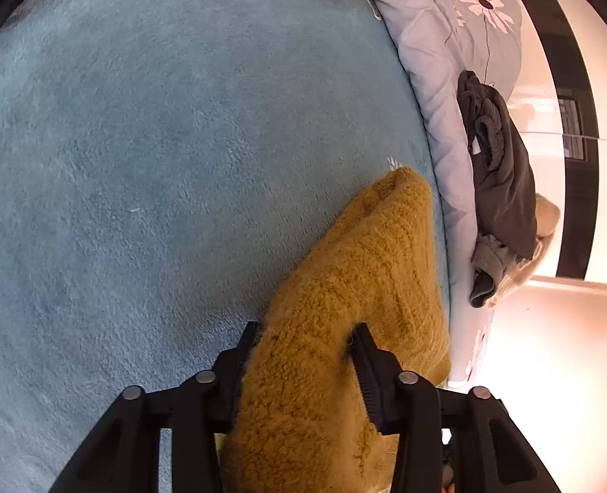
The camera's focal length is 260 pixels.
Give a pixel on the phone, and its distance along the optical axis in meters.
Can't see any phone.
Camera distance of point [458, 99], in meters? A rough figure will do. Leave out the unit.
0.31
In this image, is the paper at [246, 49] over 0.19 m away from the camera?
Paper not found.
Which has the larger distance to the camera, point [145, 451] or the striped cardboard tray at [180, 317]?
Can't see any striped cardboard tray.
Locate a fuzzy mustard-yellow knit sweater and estimate the distance from the camera (meters).
[353, 284], 0.11 m
Where in the image do you see the blue plush blanket, and how far from the camera (in meters)?
[154, 155], 0.08 m
